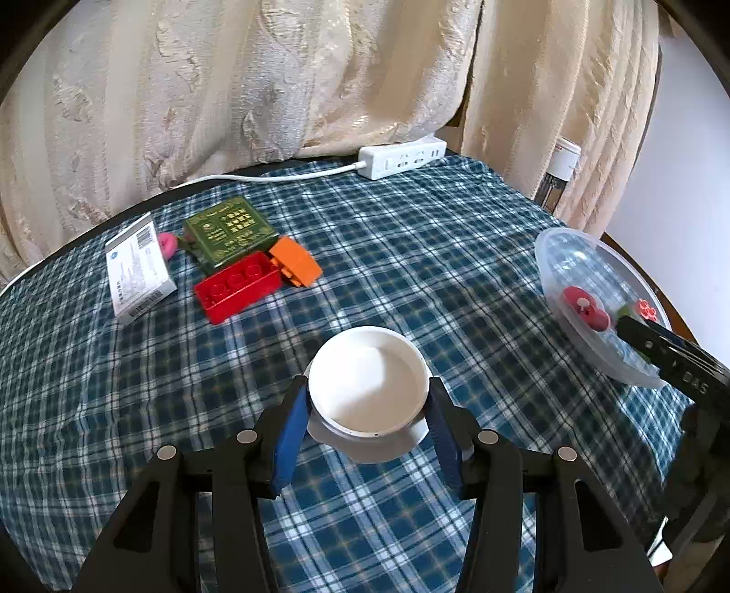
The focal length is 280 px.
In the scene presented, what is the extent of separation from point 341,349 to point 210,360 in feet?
0.37

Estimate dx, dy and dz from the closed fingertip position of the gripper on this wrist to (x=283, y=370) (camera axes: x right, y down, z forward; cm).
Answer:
(-5.4, 0.5, 4.5)

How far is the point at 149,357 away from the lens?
167 mm

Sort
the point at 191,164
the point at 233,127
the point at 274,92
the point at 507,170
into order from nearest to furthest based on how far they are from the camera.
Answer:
the point at 274,92
the point at 233,127
the point at 191,164
the point at 507,170

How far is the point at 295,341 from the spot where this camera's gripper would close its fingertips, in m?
0.08

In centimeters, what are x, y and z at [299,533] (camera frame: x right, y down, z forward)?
(-3.6, 11.9, 11.1)

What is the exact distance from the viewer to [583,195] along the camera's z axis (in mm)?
872

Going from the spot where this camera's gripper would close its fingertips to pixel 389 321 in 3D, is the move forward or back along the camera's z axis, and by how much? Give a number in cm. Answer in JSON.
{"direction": "forward", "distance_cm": 7.8}

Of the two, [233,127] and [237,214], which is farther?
[233,127]

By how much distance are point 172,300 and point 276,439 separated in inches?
7.83

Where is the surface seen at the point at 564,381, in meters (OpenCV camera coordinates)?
(0.160, 0.058, 0.180)

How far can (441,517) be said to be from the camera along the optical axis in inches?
4.79

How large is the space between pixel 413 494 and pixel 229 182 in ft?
1.41

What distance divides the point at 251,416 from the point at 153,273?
14.9 centimetres

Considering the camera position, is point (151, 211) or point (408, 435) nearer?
point (408, 435)

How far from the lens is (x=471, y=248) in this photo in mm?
278

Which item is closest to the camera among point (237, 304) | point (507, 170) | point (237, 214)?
point (237, 304)

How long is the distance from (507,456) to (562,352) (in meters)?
0.19

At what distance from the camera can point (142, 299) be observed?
178 mm

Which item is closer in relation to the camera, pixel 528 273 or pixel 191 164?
pixel 528 273

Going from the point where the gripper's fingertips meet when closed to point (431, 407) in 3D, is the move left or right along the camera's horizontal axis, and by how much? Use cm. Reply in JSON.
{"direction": "right", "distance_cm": 2.6}

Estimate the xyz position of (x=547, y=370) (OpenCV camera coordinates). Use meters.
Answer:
(0.145, 0.049, 0.188)

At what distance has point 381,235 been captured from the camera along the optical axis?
0.924ft

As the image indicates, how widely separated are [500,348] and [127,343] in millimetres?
306

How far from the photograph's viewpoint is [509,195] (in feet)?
1.30

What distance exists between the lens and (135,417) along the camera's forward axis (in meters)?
0.14

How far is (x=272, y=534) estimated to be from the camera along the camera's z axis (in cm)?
10.8
